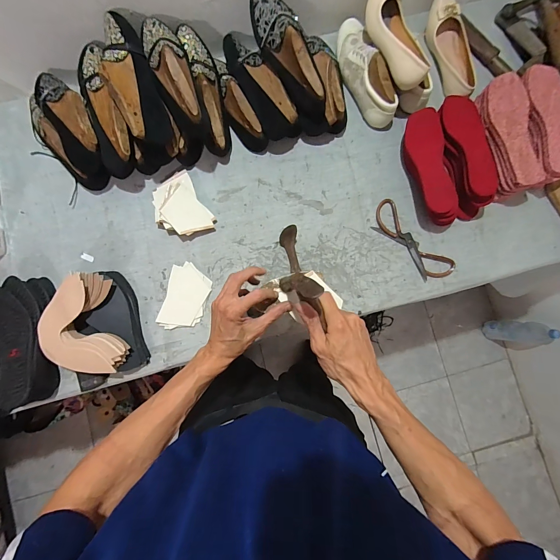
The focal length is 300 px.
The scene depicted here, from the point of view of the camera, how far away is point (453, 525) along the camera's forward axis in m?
0.34

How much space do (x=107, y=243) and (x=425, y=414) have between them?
54.40 inches

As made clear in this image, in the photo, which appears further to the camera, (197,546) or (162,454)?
(162,454)

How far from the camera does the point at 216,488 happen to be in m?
0.26

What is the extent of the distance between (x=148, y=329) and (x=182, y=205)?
0.912ft

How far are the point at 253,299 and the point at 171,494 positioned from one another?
243 millimetres

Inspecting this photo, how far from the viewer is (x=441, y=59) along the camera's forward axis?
709 millimetres

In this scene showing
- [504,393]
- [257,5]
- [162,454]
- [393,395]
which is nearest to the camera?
[162,454]

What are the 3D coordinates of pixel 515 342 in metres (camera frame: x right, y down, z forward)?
(1.005, 0.266, 1.293)

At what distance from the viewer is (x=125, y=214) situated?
2.220ft

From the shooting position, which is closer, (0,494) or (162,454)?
(162,454)

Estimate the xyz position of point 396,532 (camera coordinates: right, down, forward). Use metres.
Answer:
(0.091, 0.198, 0.237)

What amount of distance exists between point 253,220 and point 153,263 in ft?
0.80

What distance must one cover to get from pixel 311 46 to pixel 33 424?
1605mm

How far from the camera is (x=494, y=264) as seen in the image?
0.69 meters

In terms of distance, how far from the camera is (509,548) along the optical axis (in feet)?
1.00

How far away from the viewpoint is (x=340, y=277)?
2.232 ft

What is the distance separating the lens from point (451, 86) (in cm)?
70.0

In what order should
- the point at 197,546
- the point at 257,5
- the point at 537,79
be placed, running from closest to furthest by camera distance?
the point at 197,546 < the point at 257,5 < the point at 537,79

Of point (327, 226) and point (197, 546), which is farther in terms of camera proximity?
point (327, 226)

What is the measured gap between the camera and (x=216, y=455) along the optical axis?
1.033 feet

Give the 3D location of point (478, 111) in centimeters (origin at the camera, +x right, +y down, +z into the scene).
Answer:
(43.5, -37.1, 66.4)

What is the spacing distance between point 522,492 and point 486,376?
1.673 ft
